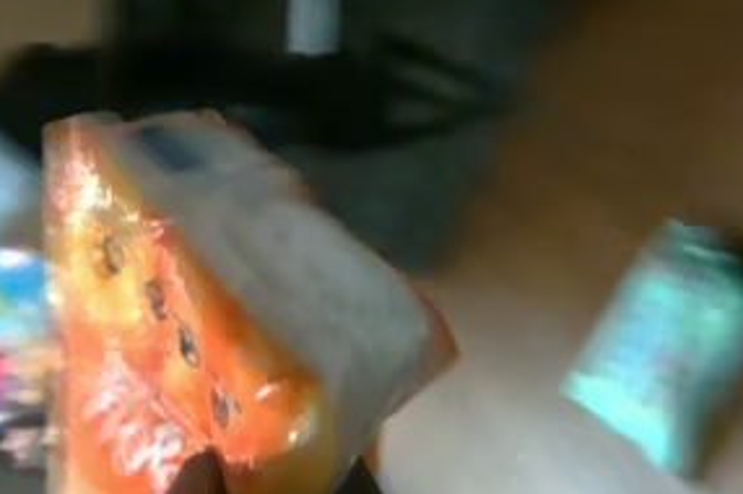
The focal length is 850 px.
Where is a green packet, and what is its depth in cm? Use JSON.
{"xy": [658, 375], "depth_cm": 44.6}
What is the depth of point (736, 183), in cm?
47.0
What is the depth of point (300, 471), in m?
0.082
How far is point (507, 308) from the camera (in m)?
0.632
